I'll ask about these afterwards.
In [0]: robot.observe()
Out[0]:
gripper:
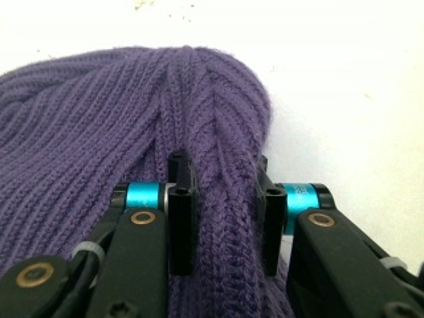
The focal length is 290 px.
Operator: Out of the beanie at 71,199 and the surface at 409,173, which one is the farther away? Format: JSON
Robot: {"estimate": "surface at 409,173"}
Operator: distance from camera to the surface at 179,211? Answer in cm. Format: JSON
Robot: {"estimate_cm": 7.5}
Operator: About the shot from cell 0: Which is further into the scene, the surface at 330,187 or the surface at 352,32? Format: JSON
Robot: {"estimate": "surface at 352,32"}
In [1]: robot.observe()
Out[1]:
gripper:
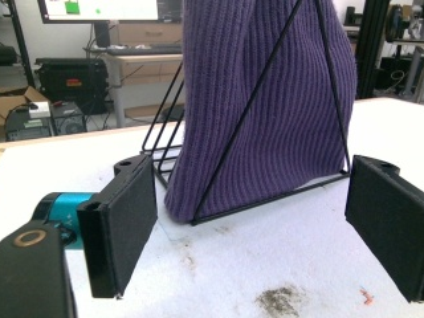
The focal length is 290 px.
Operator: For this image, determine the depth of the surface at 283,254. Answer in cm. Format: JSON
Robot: {"estimate_cm": 20.8}
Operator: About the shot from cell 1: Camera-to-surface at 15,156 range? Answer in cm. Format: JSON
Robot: {"estimate_cm": 35.2}
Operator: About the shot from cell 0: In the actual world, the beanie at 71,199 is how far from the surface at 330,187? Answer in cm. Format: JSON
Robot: {"estimate_cm": 9.9}
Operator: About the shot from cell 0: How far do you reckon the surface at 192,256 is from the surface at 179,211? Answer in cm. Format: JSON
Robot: {"estimate_cm": 1.3}
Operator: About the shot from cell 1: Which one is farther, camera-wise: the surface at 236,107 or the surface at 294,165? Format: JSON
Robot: {"estimate": "surface at 294,165"}
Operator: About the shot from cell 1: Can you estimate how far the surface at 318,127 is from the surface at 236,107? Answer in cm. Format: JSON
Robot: {"estimate_cm": 10.7}
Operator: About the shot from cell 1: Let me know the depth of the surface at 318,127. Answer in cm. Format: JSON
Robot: {"estimate_cm": 28.0}
